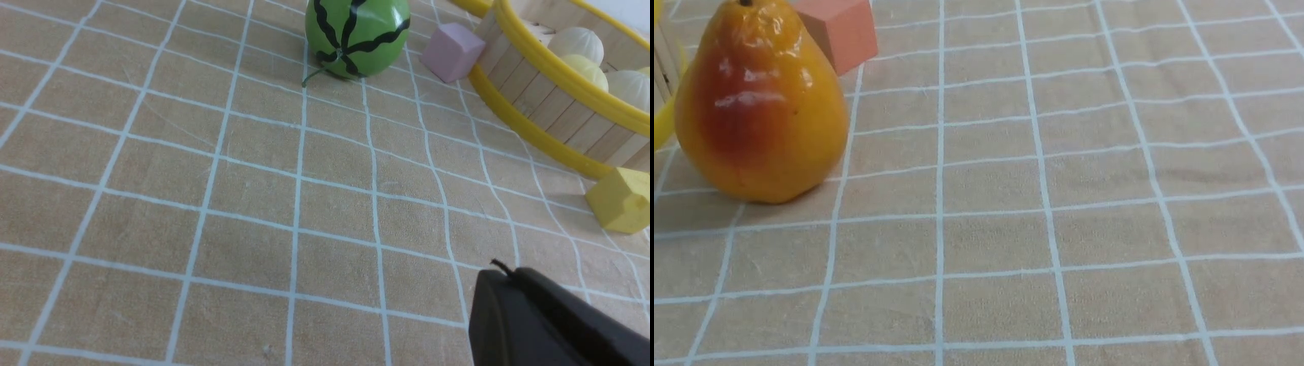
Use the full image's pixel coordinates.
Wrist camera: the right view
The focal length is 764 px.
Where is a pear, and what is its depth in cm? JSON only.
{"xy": [762, 102], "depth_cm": 32.1}
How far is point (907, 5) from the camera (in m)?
0.505
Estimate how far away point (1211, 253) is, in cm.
30.2
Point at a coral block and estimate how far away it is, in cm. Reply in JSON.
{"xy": [840, 27], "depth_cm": 43.3}
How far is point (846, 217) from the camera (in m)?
0.350
